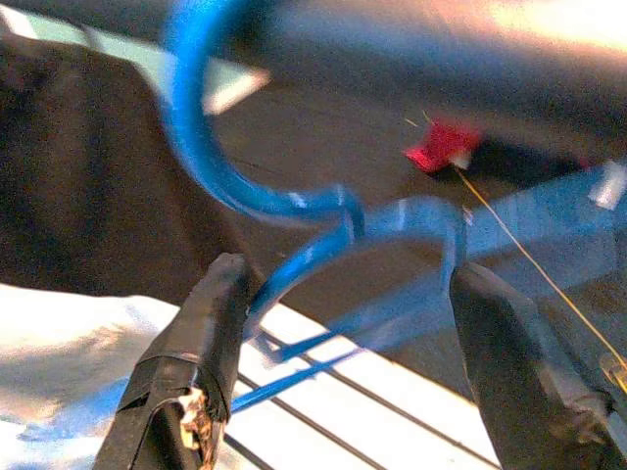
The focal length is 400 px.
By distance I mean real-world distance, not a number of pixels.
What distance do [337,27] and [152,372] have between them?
64 mm

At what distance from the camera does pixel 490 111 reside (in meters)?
0.074

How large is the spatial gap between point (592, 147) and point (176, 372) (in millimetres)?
76

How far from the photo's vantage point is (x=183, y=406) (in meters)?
0.060

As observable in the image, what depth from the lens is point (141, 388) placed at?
66 millimetres

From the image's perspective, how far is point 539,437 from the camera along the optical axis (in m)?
0.064

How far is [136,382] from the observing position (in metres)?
0.068

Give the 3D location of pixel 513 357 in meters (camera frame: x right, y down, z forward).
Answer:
(0.036, 0.023, 0.071)

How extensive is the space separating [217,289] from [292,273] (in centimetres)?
2.5

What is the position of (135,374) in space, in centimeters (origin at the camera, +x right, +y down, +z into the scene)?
(-3.2, 2.6, 7.1)

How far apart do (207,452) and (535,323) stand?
2.51 inches

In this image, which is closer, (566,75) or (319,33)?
(566,75)

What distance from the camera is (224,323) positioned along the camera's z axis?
75mm

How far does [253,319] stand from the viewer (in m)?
0.096

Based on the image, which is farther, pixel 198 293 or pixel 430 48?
pixel 198 293

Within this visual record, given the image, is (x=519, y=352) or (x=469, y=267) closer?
(x=519, y=352)

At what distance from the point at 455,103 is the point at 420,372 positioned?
91.2 centimetres

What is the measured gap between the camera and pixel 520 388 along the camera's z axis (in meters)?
0.068

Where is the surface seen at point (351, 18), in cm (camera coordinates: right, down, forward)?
(0.6, -3.3, 6.1)

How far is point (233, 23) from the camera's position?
0.064 meters
